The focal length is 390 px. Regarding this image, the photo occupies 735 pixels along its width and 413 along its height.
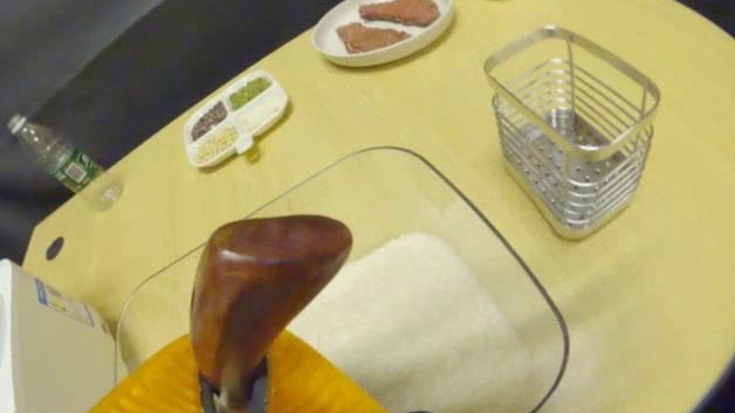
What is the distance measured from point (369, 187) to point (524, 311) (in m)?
0.177

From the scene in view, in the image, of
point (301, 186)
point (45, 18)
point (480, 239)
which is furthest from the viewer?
point (45, 18)

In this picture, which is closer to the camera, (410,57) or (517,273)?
(517,273)

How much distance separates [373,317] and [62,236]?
58.7cm

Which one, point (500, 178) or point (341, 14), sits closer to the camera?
point (500, 178)

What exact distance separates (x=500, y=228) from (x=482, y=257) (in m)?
0.027

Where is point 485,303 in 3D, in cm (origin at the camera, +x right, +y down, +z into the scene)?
(8.1, 7.0, 23.1)

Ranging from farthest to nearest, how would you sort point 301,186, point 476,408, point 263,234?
point 301,186 → point 476,408 → point 263,234

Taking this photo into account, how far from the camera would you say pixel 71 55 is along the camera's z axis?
46.6cm

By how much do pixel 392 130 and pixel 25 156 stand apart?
0.708m

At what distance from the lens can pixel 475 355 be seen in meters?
0.212

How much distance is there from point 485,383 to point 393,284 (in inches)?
4.08

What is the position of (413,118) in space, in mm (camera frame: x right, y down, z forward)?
(49, -93, 358)

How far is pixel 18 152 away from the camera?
0.497 m

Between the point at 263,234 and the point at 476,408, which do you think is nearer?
the point at 263,234

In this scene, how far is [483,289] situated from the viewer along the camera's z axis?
0.777ft

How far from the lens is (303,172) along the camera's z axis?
37.1cm

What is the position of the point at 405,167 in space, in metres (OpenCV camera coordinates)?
(0.034, -0.036, 0.326)

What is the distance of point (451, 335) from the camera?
225 mm

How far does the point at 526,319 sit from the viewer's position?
0.214 meters

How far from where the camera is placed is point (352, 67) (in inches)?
17.68

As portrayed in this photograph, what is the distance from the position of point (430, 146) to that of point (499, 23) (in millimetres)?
225

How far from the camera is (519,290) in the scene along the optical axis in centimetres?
22.8
